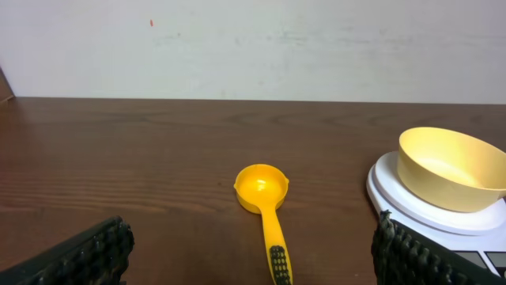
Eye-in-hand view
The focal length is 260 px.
- the white scale seen at (470, 233) horizontal side vs hand: right
- the pale yellow bowl seen at (451, 165) left/right of gripper: right
- Up/down (gripper camera) from the gripper axis to the white scale seen at (470, 233): down
- sideways move to the yellow scoop seen at (261, 185): right by 1 centimeter
- forward distance from the gripper tips along the approach axis to the pale yellow bowl seen at (451, 165): 21 centimeters
- gripper approach distance the white scale seen at (470, 233): 12 centimeters
- the yellow scoop seen at (261, 185) ahead of fingertips along the gripper's axis: 22 centimeters
